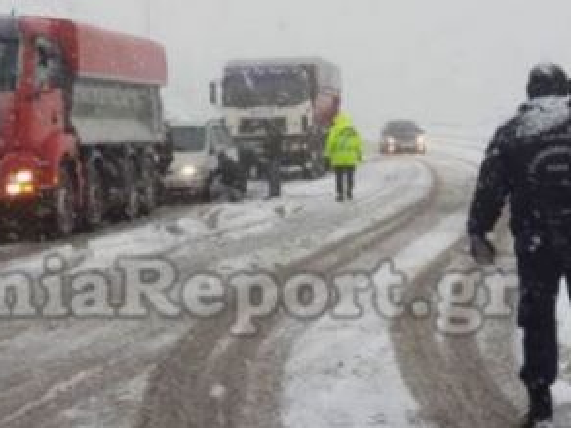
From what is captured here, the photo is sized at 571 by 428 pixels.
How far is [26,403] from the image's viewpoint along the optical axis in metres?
7.70

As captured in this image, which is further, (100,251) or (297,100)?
(297,100)

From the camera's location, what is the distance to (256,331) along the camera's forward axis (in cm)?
1043

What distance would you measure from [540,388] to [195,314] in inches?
186

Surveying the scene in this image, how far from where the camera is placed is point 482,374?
28.7ft

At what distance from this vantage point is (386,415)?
7.45 metres

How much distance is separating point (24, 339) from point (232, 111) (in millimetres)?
27131

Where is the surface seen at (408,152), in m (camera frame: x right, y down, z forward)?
(5.02, -2.52, 58.34)

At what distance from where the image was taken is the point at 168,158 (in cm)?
2614

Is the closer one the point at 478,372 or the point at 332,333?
the point at 478,372

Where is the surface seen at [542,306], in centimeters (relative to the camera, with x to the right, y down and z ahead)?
(125, 45, 701)

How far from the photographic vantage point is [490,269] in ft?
48.4

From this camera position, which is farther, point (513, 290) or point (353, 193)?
point (353, 193)

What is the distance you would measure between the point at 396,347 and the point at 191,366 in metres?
1.58

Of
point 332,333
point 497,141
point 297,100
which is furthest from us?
point 297,100

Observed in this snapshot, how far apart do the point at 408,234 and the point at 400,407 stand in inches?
452

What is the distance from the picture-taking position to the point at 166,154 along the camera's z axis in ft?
85.7

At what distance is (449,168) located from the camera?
42660mm

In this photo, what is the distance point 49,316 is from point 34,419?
4073 mm

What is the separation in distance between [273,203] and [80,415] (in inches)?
743

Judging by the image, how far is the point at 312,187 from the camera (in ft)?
107

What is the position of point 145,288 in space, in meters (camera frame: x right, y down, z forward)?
(-1.30, 0.69, 13.03)

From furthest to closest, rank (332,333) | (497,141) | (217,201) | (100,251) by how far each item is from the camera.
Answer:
1. (217,201)
2. (100,251)
3. (332,333)
4. (497,141)
